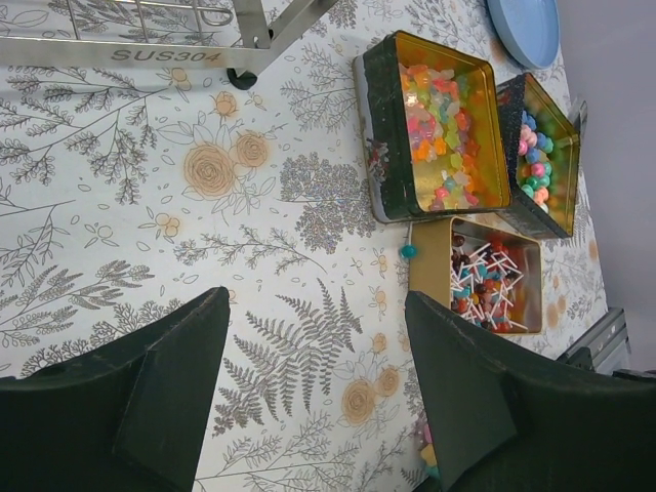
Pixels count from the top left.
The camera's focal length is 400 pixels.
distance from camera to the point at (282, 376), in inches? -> 12.5 in
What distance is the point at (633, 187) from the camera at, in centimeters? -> 72.0 cm
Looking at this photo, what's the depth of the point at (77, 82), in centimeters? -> 24.8 cm
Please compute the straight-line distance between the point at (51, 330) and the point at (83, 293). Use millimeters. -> 26 mm
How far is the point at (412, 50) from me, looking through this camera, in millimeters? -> 401 mm
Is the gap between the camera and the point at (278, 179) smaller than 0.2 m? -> no
